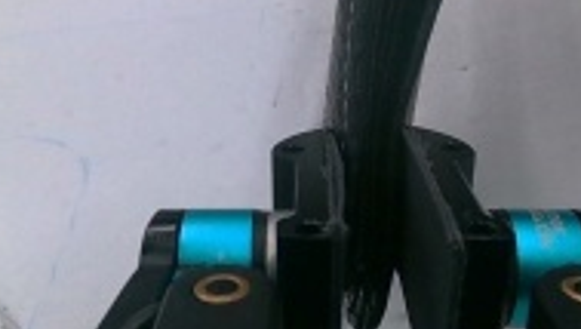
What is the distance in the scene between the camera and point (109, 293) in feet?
0.653

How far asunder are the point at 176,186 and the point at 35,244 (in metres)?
0.049

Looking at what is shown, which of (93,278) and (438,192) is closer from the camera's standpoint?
(438,192)

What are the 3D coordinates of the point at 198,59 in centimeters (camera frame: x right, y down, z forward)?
(-3.7, -4.2, 27.3)

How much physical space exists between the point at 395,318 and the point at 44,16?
23.5 centimetres

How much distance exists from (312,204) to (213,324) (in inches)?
1.18

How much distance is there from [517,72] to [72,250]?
161 mm

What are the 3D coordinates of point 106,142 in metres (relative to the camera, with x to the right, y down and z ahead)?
(-0.068, -0.008, 0.248)

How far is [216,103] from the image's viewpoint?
25.2 cm

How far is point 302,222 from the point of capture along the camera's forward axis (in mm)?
88

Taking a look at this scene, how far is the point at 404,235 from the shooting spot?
115 millimetres

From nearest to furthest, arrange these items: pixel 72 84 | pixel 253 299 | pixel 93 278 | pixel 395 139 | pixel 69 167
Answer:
1. pixel 253 299
2. pixel 395 139
3. pixel 93 278
4. pixel 69 167
5. pixel 72 84

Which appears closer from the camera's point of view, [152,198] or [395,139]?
[395,139]

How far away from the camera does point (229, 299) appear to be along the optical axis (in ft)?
0.232

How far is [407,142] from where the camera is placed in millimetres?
112

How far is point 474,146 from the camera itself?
211 millimetres

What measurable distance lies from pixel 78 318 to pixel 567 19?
0.199 meters

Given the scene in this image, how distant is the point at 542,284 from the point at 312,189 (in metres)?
0.036

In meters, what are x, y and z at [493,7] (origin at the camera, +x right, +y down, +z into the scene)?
(0.079, -0.061, 0.260)

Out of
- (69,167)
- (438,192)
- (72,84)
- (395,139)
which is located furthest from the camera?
(72,84)

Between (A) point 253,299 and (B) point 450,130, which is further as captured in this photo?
(B) point 450,130

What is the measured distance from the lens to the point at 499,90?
227 millimetres

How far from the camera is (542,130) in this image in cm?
21.0
